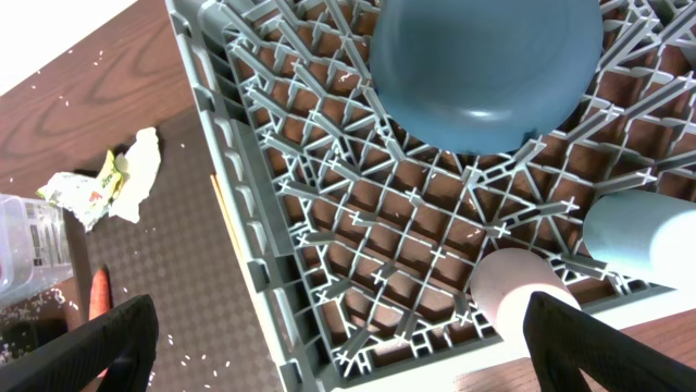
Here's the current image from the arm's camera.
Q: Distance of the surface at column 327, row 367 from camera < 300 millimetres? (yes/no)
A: no
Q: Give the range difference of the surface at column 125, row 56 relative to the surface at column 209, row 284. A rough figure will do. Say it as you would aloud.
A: eighty-four millimetres
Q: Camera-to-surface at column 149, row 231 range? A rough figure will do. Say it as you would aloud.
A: four hundred seventy-five millimetres
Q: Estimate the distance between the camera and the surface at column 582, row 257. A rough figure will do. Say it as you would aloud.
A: three hundred fourteen millimetres
